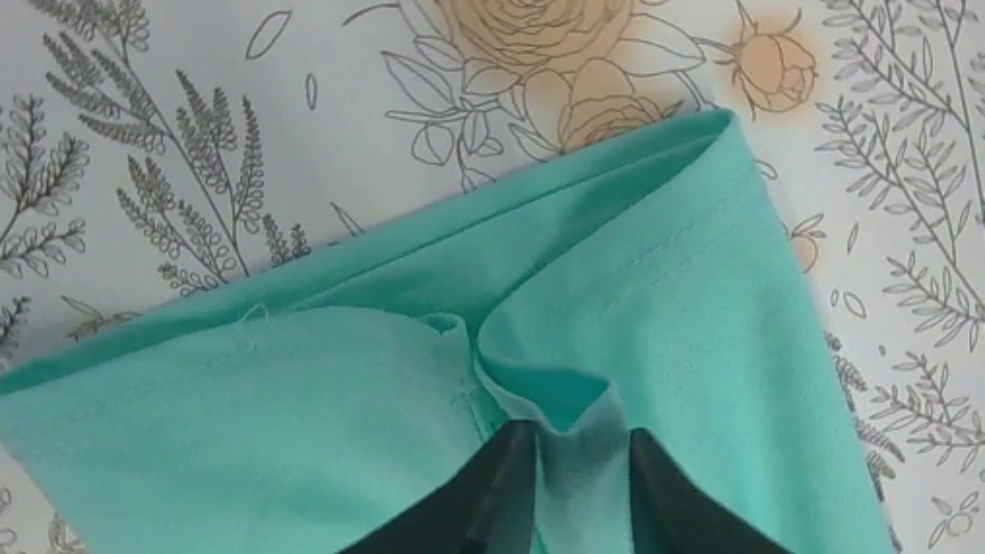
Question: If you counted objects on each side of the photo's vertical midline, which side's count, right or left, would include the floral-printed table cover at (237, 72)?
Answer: Left

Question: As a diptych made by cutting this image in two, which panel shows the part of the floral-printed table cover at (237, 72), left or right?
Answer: Left

